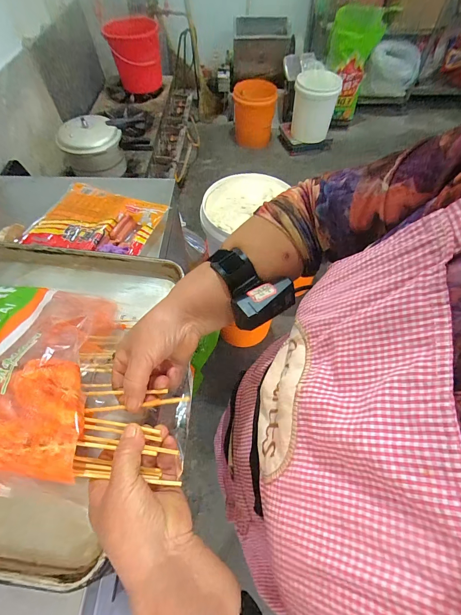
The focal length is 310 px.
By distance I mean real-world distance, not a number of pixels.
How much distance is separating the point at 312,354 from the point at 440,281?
0.341ft

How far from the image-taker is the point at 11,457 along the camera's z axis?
0.845 ft

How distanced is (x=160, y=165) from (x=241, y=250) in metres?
1.650

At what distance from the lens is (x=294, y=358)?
267 mm

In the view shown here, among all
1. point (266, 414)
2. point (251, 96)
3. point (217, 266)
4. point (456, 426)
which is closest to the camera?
point (456, 426)

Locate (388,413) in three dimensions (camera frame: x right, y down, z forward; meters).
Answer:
(0.092, 0.062, 0.179)

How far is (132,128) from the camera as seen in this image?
153.7cm

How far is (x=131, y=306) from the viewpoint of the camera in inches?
17.06

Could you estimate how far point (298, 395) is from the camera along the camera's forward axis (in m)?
0.235

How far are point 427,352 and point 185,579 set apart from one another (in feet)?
0.740

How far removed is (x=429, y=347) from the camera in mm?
183

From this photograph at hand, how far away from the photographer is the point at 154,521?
0.765 feet

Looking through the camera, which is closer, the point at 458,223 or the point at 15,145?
the point at 458,223

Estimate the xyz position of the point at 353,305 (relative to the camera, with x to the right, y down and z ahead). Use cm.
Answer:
(9.4, -0.1, 23.6)

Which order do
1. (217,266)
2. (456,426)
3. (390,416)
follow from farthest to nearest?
(217,266) → (390,416) → (456,426)

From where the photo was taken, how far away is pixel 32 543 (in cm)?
32.3

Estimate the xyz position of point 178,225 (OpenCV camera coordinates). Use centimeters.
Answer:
(-21.7, -34.1, 128.3)

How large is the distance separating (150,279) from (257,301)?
256 mm

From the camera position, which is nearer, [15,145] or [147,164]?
[15,145]

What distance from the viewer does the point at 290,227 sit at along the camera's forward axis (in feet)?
1.097

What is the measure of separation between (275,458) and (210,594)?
0.332 ft

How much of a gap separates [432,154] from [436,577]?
26.5 centimetres

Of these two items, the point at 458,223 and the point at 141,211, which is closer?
the point at 458,223
